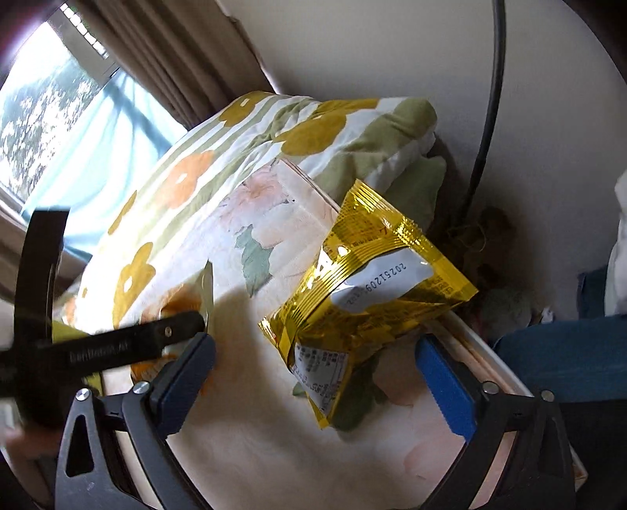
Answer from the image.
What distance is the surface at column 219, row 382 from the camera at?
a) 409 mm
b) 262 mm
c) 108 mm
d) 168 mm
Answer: d
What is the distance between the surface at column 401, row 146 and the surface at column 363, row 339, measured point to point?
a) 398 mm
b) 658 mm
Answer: a
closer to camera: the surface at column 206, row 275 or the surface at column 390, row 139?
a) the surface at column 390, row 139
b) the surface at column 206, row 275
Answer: b
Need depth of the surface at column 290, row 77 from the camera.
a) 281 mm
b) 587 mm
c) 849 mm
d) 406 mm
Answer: c
